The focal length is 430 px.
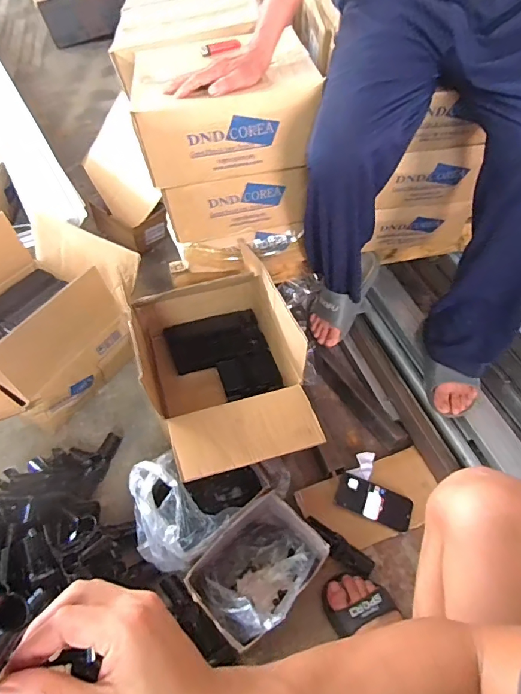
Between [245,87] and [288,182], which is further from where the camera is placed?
[288,182]

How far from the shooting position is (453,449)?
878 millimetres

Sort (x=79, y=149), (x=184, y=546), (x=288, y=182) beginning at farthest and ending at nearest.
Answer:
(x=79, y=149), (x=288, y=182), (x=184, y=546)

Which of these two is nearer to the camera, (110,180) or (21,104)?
(110,180)

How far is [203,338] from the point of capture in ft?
3.378

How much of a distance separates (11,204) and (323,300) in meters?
0.995

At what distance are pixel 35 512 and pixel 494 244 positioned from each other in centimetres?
91.2

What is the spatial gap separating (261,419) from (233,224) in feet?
1.323

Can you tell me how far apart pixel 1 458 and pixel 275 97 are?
34.09 inches

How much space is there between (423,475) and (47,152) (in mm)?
1273

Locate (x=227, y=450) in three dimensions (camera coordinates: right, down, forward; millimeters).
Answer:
(-56, 179, 743)

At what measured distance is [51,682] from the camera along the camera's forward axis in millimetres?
248

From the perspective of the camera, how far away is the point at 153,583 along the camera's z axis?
0.733m

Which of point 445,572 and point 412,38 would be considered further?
point 412,38

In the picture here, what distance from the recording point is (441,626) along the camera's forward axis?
33.4 cm

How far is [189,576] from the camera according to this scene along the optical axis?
679 mm

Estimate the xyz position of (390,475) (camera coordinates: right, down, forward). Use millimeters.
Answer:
(260, 259, 864)

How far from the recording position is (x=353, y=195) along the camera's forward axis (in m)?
0.681

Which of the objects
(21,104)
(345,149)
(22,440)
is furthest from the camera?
(21,104)

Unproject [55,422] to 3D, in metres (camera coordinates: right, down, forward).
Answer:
(-0.436, 0.160, 0.916)

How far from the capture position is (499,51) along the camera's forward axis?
0.630 m

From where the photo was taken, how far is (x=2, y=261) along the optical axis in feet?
3.284

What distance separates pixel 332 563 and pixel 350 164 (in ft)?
2.185
